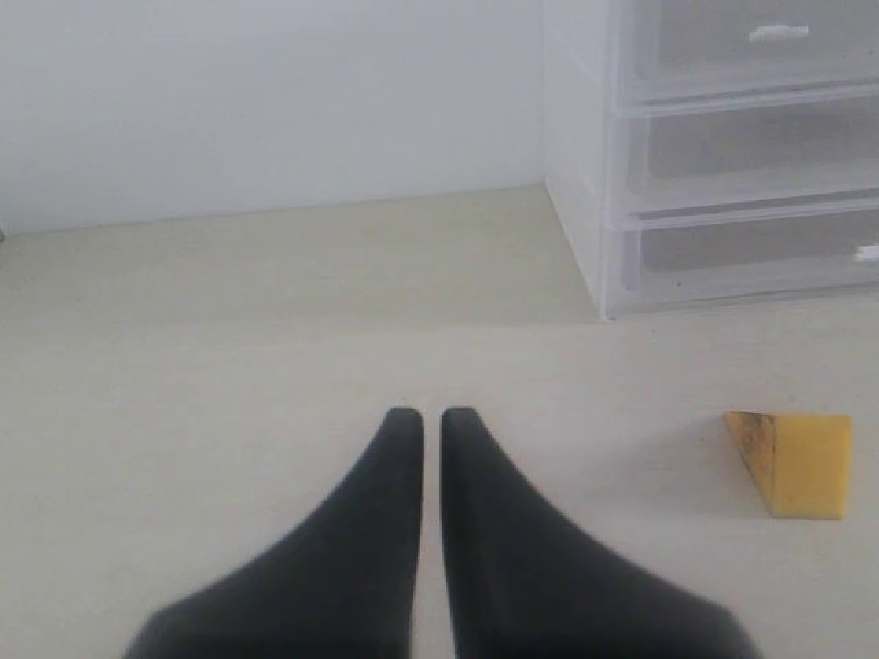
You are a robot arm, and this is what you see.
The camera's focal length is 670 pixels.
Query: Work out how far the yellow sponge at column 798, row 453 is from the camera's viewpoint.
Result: 12.2 inches
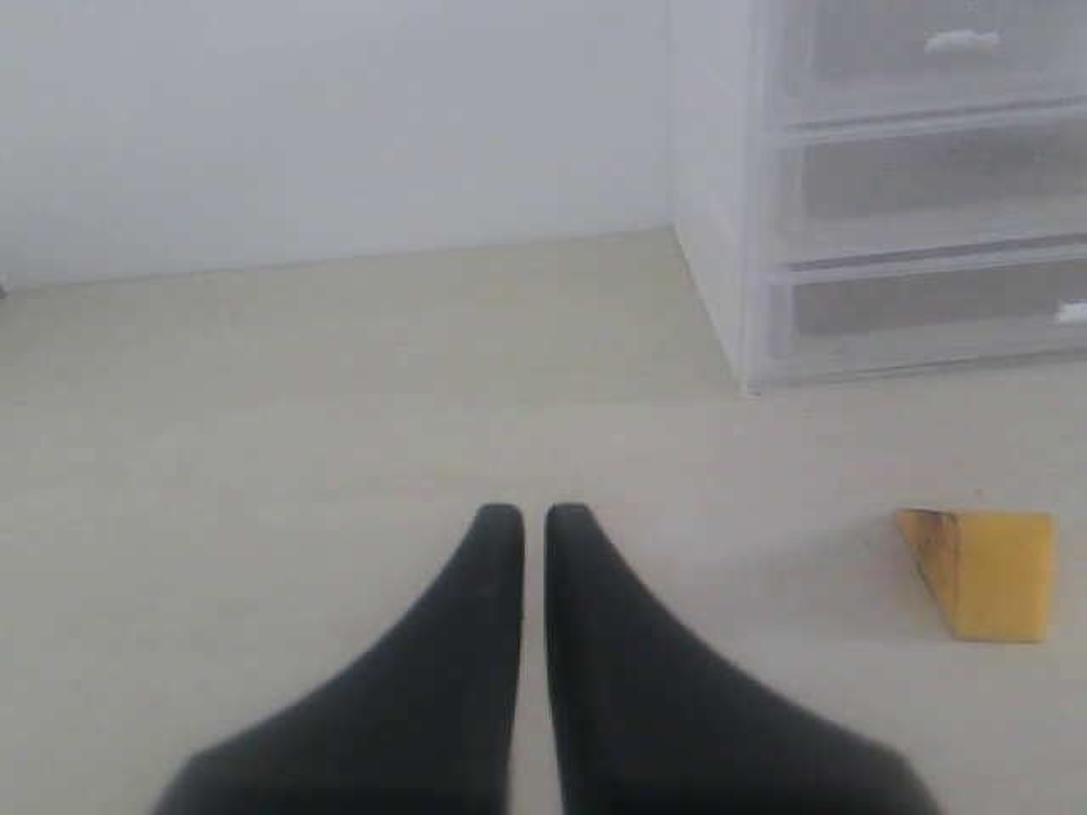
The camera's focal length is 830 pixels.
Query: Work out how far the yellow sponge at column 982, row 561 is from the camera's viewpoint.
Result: 12.2 inches
